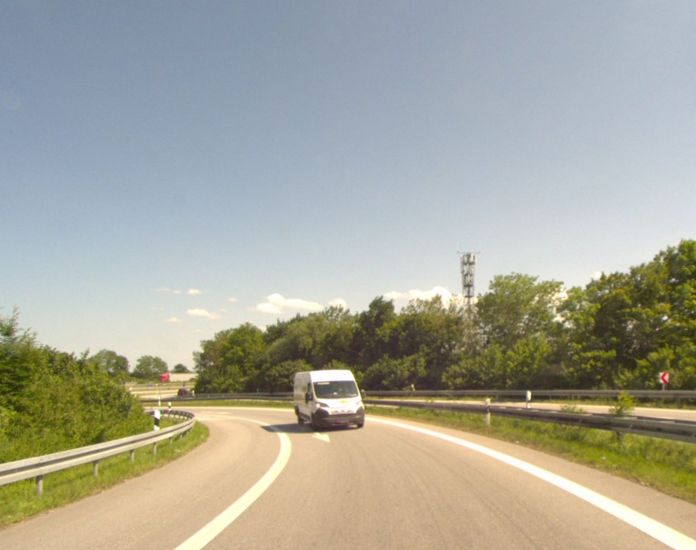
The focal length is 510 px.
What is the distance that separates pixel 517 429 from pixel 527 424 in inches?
40.7

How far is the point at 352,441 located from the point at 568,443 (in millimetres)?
7306

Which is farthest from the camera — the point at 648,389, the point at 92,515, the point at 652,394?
the point at 648,389

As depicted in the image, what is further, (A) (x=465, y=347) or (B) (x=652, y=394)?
(A) (x=465, y=347)

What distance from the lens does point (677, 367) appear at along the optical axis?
2537cm

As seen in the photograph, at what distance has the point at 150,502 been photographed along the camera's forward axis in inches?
337

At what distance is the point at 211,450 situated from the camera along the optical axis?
55.0 feet

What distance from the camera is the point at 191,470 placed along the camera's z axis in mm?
12105

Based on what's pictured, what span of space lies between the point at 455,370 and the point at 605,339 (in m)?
14.5

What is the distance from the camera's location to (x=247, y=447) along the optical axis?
54.3ft

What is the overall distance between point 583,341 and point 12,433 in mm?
29921

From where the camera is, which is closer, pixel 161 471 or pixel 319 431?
pixel 161 471

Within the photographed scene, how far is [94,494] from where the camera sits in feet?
30.8

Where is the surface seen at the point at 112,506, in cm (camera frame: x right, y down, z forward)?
(-384, 382, 842)

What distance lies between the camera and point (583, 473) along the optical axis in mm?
7870

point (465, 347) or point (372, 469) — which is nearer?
point (372, 469)

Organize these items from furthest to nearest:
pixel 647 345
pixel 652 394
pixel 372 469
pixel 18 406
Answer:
pixel 647 345
pixel 652 394
pixel 18 406
pixel 372 469

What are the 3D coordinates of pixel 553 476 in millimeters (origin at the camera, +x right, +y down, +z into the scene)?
(3526, 3360, 7804)

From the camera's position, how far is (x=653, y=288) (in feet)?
99.5

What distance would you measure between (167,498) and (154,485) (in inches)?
69.0

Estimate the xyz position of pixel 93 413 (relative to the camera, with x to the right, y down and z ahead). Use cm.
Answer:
(-980, 553, 2093)

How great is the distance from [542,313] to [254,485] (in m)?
46.6

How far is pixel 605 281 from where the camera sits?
33728mm
